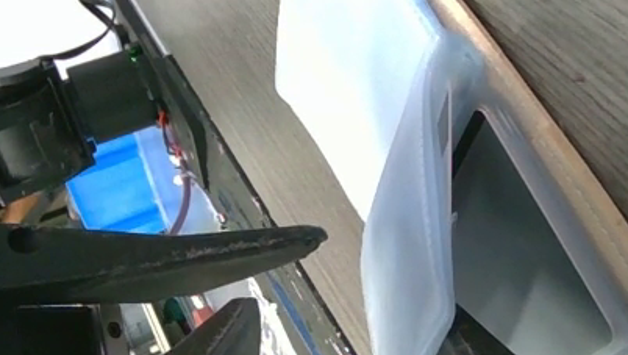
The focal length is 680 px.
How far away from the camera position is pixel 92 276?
18.0cm

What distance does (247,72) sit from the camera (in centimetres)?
32.6

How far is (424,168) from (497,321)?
51 mm

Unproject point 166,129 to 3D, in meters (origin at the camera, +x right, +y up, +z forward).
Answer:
(-0.119, 0.039, 0.563)

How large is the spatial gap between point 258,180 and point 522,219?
0.834 feet

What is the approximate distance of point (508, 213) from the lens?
15.0 cm

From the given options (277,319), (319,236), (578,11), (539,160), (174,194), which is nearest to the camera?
(578,11)

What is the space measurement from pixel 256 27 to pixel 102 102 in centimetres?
27.6

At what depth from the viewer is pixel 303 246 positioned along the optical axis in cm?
19.7

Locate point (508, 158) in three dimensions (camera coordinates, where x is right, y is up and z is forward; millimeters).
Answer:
(41, 4, 142)

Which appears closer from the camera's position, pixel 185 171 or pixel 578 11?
pixel 578 11

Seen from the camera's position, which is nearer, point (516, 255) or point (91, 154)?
point (516, 255)

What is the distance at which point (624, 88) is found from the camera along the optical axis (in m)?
0.110

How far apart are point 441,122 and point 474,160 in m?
0.012

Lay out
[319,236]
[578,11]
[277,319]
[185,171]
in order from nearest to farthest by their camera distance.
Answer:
[578,11], [319,236], [277,319], [185,171]

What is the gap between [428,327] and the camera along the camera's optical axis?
0.442 ft

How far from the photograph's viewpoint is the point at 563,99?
0.125 m

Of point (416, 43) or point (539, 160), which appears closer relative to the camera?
point (539, 160)

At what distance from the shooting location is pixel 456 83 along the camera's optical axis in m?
0.150

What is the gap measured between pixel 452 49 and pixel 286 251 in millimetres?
79

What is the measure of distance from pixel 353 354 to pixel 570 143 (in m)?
0.235

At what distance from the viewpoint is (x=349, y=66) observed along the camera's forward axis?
19.9cm

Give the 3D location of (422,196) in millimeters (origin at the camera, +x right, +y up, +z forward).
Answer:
(24, -4, 145)
